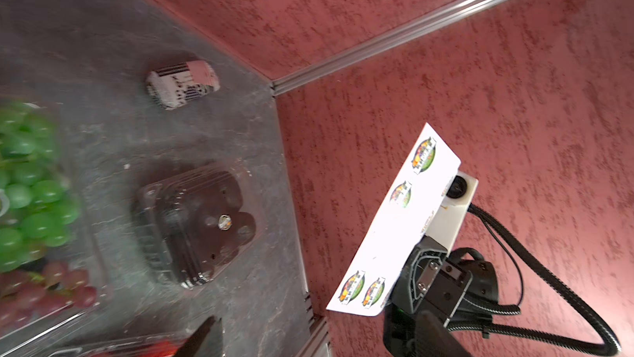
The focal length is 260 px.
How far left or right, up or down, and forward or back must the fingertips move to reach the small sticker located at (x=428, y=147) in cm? Right: 6.6 cm / up: 3.0 cm / forward: 8.9 cm.
